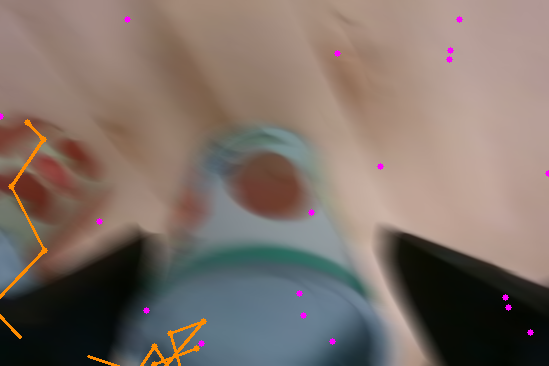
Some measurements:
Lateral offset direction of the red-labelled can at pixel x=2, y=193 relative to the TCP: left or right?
Left
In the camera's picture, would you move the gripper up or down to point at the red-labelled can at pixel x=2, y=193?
Up
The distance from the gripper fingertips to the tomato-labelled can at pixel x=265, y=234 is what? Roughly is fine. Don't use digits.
Three centimetres
